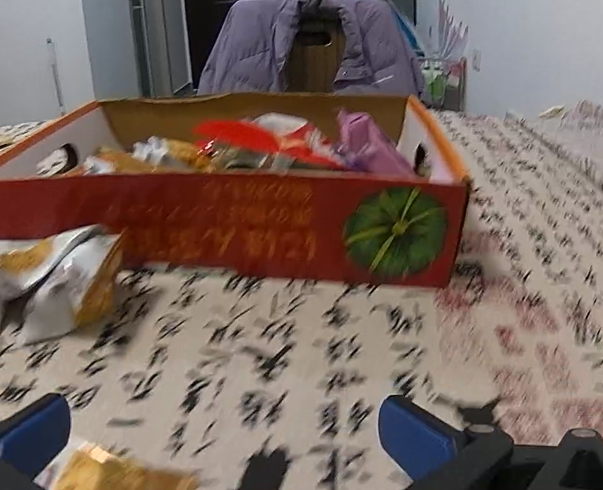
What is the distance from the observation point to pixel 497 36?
151.3 cm

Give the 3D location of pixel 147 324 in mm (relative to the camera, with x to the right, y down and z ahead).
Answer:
(-84, 43, 247)

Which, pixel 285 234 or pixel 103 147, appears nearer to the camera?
pixel 285 234

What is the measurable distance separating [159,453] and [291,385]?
68 mm

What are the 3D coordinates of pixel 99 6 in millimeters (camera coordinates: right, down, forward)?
(-1212, -1562, 2551)

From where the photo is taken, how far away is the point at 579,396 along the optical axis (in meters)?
0.201

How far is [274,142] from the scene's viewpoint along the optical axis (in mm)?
281

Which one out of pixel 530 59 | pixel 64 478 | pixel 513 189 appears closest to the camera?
pixel 64 478

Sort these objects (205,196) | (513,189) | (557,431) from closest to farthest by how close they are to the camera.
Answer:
(557,431) < (205,196) < (513,189)

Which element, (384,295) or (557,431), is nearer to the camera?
(557,431)

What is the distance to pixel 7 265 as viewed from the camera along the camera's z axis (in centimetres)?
22.0

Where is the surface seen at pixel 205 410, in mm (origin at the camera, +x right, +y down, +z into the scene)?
(-41, 72, 196)

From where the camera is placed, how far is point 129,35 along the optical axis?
310.5 centimetres

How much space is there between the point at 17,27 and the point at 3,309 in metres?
2.939

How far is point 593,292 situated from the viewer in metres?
0.280

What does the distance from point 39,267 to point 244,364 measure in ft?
0.410

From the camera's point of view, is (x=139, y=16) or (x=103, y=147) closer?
(x=103, y=147)

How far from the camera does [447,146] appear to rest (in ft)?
0.966

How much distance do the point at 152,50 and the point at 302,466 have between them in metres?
4.085

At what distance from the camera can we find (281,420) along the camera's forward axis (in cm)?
19.3

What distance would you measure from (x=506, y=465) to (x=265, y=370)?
153 millimetres

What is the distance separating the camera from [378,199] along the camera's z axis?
0.252 m

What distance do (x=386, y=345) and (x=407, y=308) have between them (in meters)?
0.036
